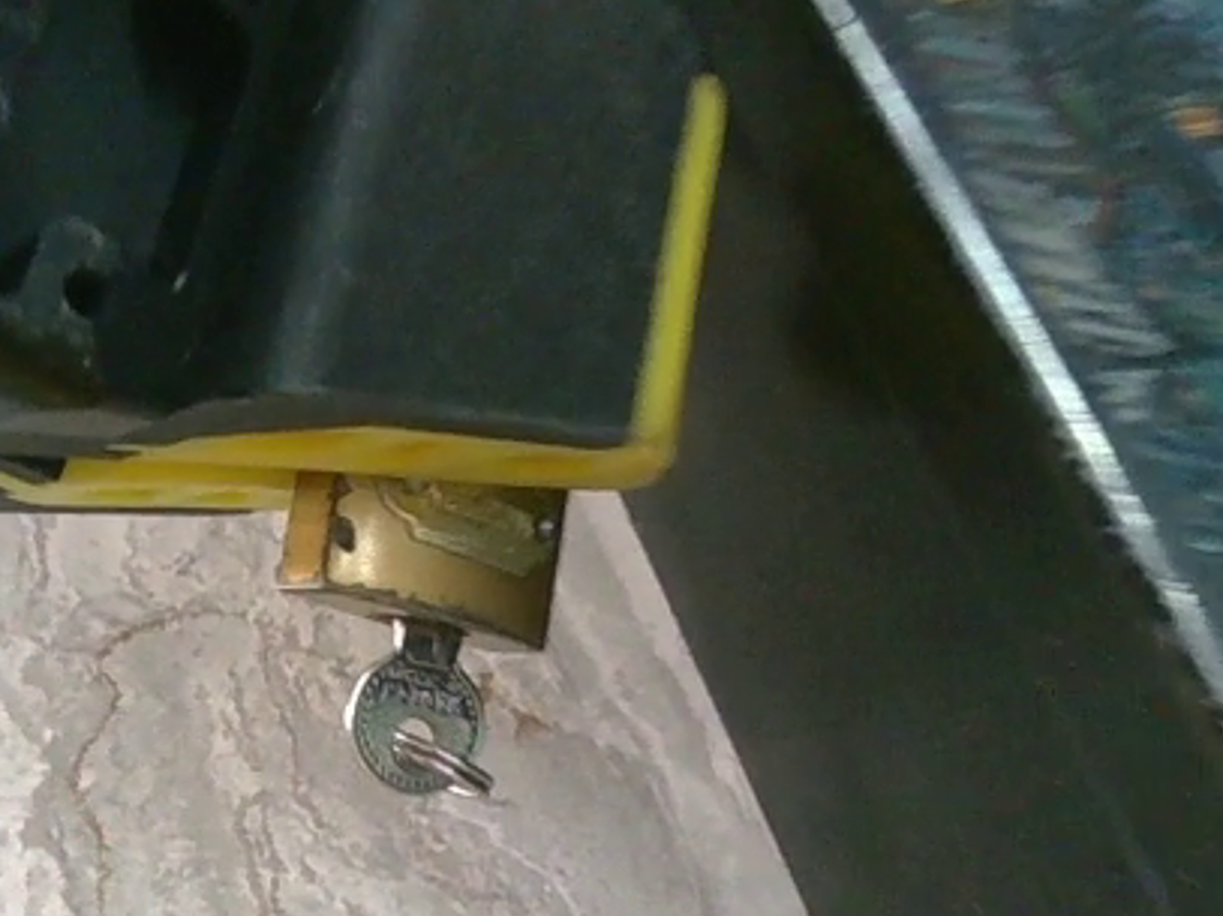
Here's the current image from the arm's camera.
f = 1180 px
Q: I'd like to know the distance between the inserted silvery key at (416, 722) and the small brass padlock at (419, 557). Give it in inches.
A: 0.7 inches
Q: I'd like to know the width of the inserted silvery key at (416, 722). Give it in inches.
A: 0.6 inches
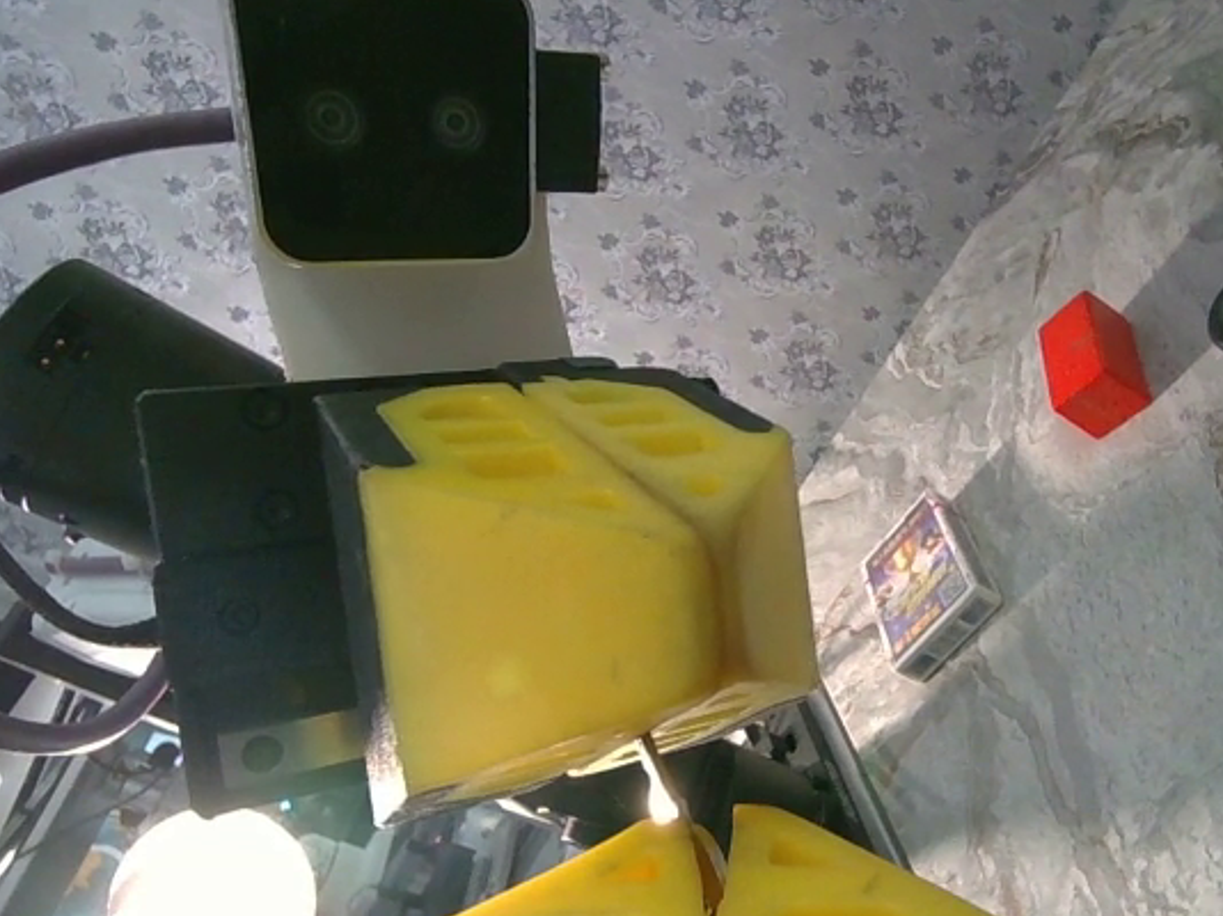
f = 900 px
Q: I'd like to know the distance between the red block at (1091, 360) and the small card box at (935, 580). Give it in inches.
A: 4.8 inches
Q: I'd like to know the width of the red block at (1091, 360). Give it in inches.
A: 1.7 inches
